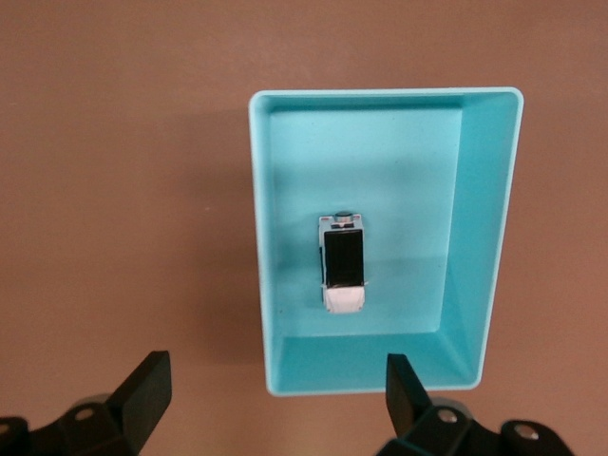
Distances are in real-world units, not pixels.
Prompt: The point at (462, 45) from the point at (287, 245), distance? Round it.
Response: approximately 30 cm

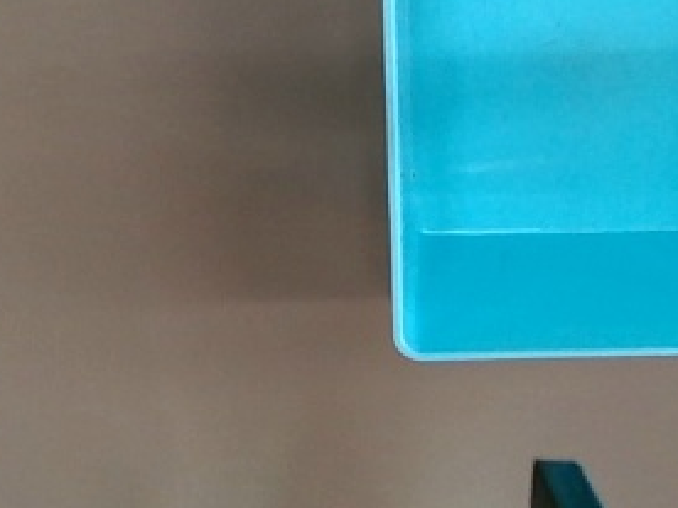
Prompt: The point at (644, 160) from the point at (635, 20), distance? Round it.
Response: approximately 8 cm

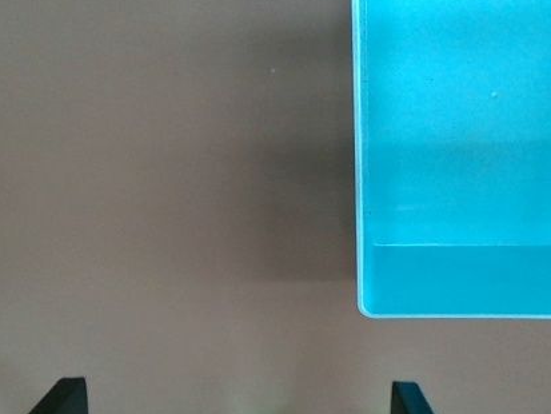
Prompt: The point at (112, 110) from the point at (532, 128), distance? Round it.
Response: approximately 38 cm

